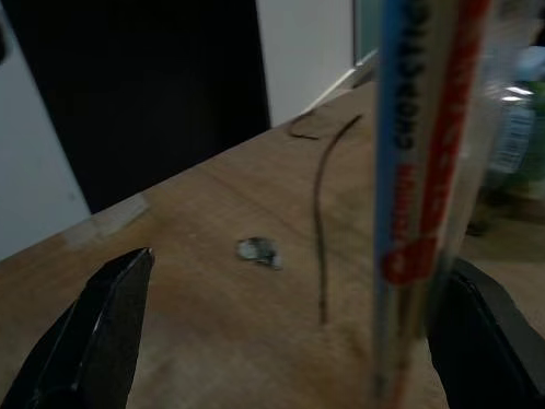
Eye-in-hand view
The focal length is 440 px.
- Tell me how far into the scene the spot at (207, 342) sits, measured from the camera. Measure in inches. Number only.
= 7.5
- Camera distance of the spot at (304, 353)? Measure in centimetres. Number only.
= 18.1
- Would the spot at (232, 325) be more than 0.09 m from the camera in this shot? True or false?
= true
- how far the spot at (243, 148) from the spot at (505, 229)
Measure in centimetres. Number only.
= 18.6
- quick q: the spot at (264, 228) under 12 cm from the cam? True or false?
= false
